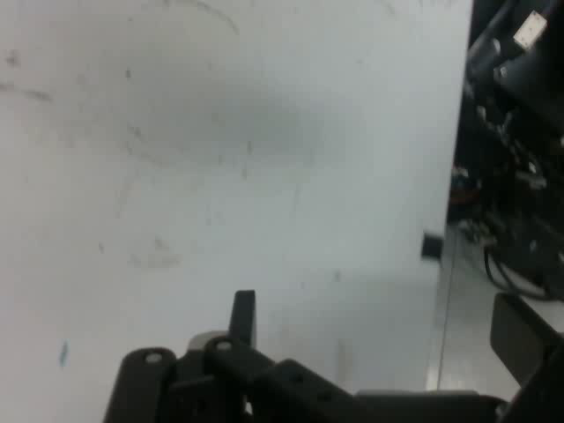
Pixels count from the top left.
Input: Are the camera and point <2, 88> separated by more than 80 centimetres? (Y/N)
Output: N
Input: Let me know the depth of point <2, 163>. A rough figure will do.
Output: around 34 centimetres
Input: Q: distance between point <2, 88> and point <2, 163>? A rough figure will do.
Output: around 5 centimetres
